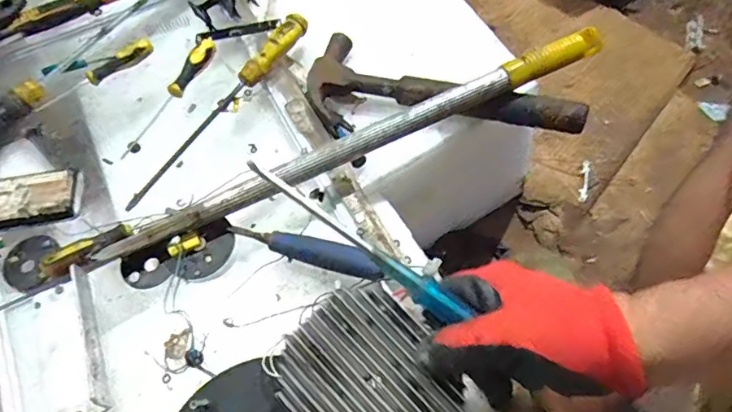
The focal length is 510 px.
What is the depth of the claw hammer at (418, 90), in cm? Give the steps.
Opposite edges: (317, 58), (581, 132)
Actual span across the line of sight ≈ 29.6 cm
Span in pixels = √((581 - 317)² + (132 - 58)²) = 274 px
Depth = focal length · actual span / span in pixels = 510 · 29.6 / 274 = 55.1 cm
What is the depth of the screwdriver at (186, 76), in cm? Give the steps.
Opposite edges: (213, 40), (120, 158)
Actual span across the line of sight ≈ 17.4 cm
Span in pixels = √((213 - 120)² + (158 - 40)²) = 150 px
Depth = focal length · actual span / span in pixels = 510 · 17.4 / 150 = 59.2 cm
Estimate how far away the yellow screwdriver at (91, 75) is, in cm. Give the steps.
Opposite edges: (35, 108), (152, 53)
Actual span across the line of sight ≈ 15.6 cm
Span in pixels = √((152 - 35)² + (108 - 53)²) = 129 px
Depth = focal length · actual span / span in pixels = 510 · 15.6 / 129 = 61.7 cm
